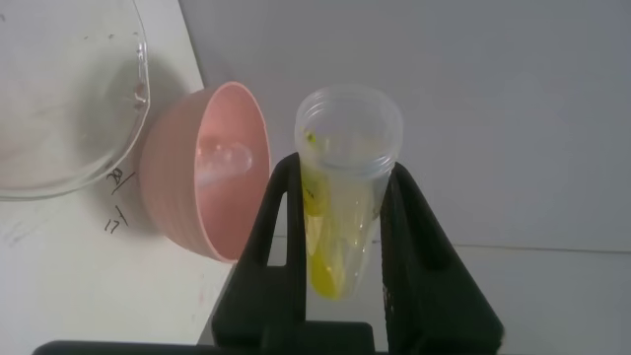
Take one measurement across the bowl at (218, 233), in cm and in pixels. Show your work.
True size ≈ 12.8 cm
Edges: (179, 244), (232, 82)
Size in pixels = √((232 - 179)² + (244 - 82)²) = 170 px
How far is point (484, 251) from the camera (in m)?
0.439
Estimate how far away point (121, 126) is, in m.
0.230
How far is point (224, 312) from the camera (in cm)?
6.9
